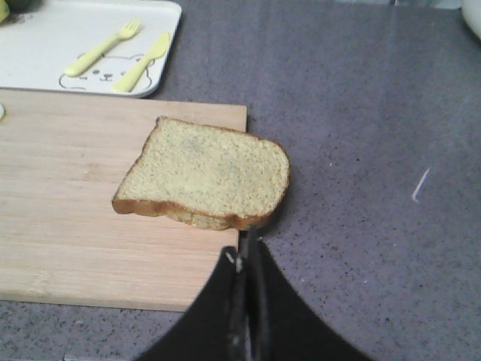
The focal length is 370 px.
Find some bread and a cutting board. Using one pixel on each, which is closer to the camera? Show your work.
Bread: at (204, 176), depth ≈ 33.2 cm
Cutting board: at (71, 251), depth ≈ 29.5 cm
Comparison: 29.5 < 33.2
Answer: cutting board
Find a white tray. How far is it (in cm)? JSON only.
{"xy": [43, 39], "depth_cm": 53.5}
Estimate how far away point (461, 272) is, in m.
0.313
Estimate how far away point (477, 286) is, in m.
0.305
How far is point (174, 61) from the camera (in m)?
0.518
